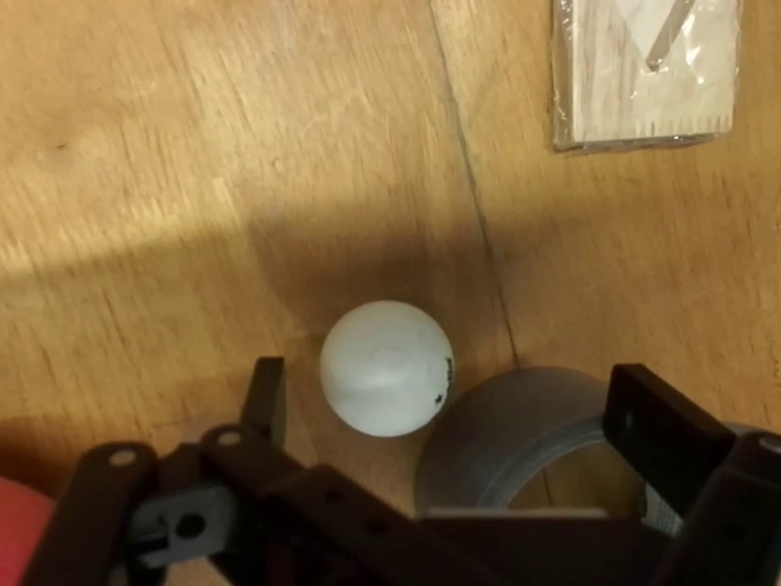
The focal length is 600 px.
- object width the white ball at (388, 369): 3.8 centimetres
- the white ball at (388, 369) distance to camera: 15.9 centimetres
